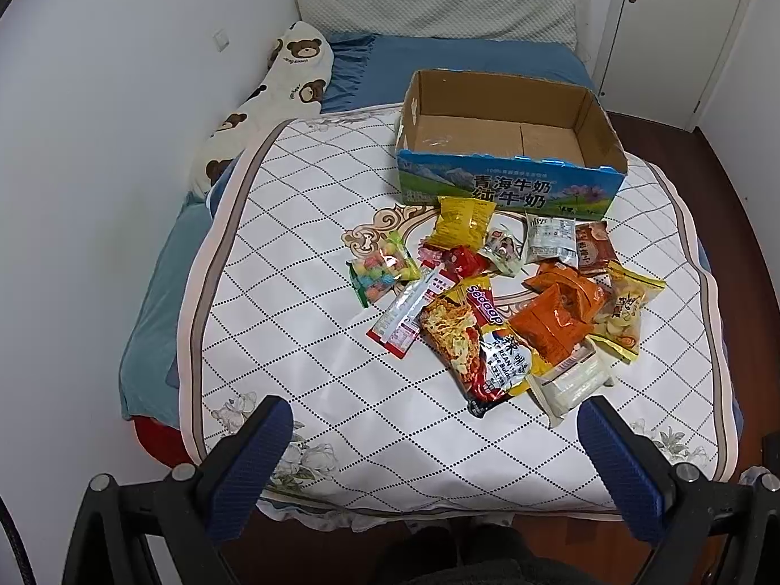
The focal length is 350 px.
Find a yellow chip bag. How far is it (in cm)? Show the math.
Position in the image: (463, 219)
Endpoints: (438, 216), (485, 231)
Span in pixels = √((485 - 438)² + (231 - 216)²) = 49 px
Actual span ≈ 6.7 cm
Depth = focal length × actual span / span in pixels = 350 × 6.7 / 49 = 47.9 cm
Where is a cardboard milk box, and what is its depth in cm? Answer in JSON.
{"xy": [532, 145], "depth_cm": 56.3}
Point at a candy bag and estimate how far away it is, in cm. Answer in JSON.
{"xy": [617, 323], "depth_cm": 39.5}
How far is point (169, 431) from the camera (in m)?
0.651
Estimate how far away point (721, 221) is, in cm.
165.9
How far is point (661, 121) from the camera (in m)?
1.812
